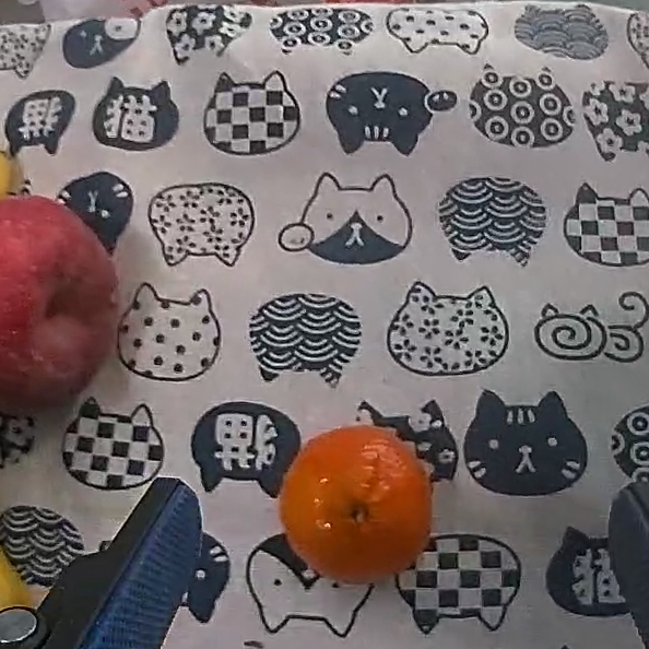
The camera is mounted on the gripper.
Question: If we cropped this photo down to only its right half, would the red apple still be in it?
Answer: no

Question: If something is placed just right of the orange at (x=357, y=494) in the picture, is it on the side of the orange at (x=357, y=494) that faces the red apple?
Answer: no

